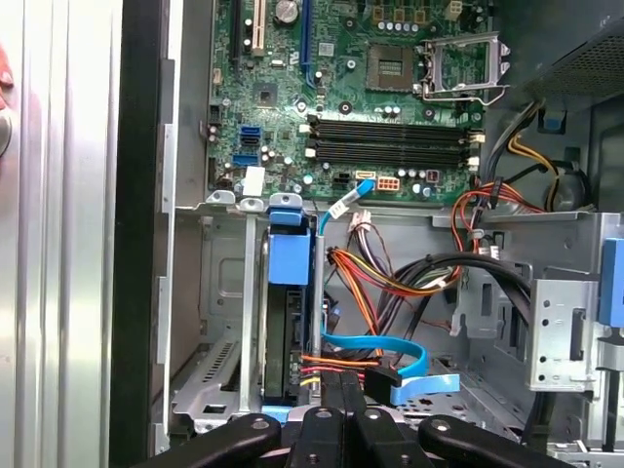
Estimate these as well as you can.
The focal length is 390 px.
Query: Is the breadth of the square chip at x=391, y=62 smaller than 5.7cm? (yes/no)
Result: yes
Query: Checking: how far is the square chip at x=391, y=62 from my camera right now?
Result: It's 13.6in away.
